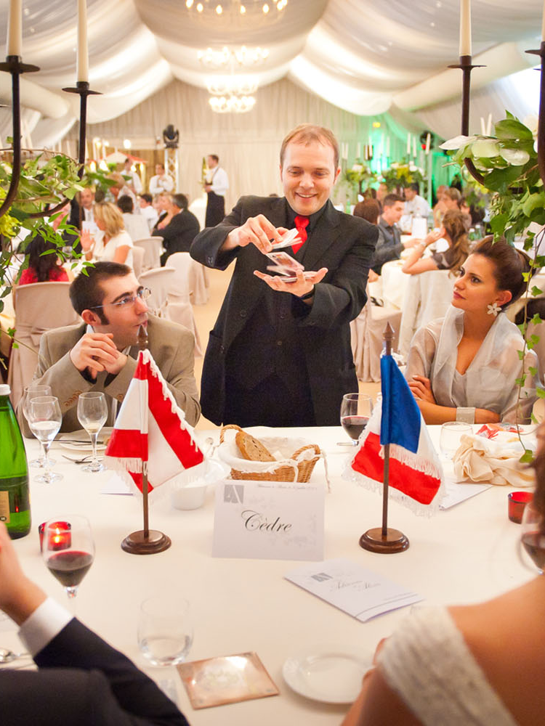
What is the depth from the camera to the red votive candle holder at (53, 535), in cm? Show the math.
Edges: (39, 535), (71, 535)
Real size across the view: about 4.8 cm
Apparent size = 71 - 39 = 32 px
Focal length: about 810 px
Depth = focal length * real size / apparent size = 810 * 4.8 / 32 = 121.5 cm
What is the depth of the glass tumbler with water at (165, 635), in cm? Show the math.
Edges: (165, 595), (165, 666)
Real size across the view: about 10.1 cm
Apparent size = 666 - 595 = 71 px
Depth = focal length * real size / apparent size = 810 * 10.1 / 71 = 115.2 cm
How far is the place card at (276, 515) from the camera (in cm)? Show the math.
Edges: (214, 519), (323, 519)
Real size across the view: about 20.6 cm
Apparent size = 323 - 214 = 109 px
Depth = focal length * real size / apparent size = 810 * 20.6 / 109 = 153.1 cm
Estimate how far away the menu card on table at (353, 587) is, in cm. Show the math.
Edges: (284, 575), (422, 599)
Real size across the view: about 23.7 cm
Apparent size = sqrt((422 - 284)^2 + (599 - 575)^2) = 140 px
Depth = focal length * real size / apparent size = 810 * 23.7 / 140 = 137.1 cm
